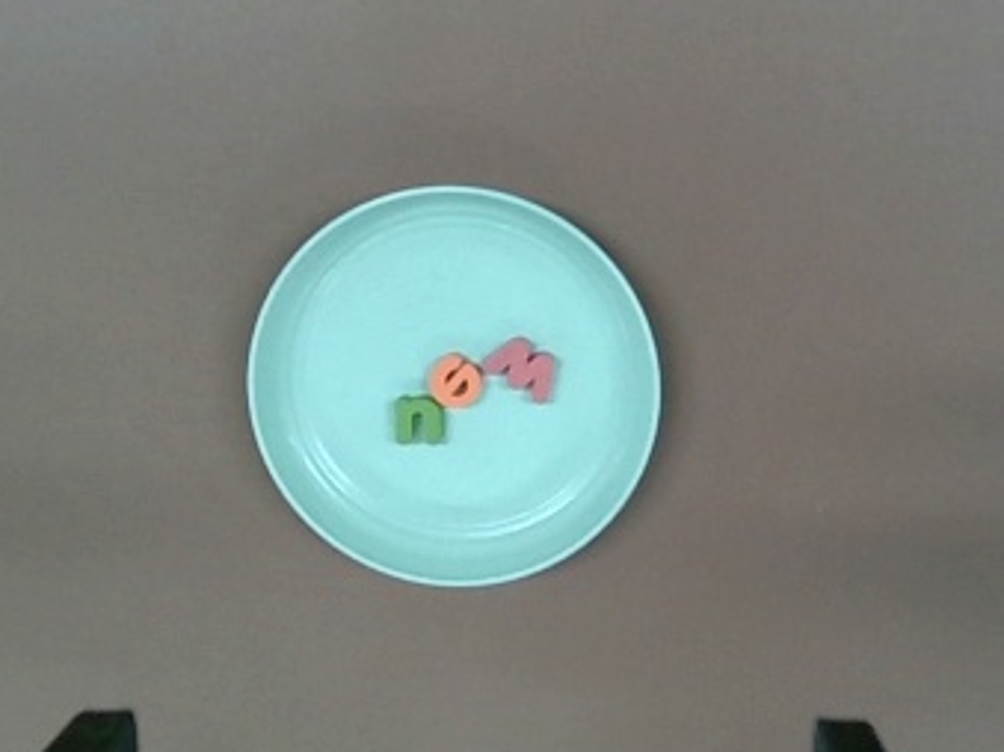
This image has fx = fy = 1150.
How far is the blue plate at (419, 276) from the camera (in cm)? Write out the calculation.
True span ≈ 19.9 cm
Opposite edges: (250, 386), (658, 386)
Span in the image = 658 − 250 = 408 px
Distance = focal length × true span / span in the image = 1150 × 19.9 / 408 = 56.1 cm
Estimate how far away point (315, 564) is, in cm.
60.1
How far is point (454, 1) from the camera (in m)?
0.539
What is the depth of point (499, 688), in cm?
61.1
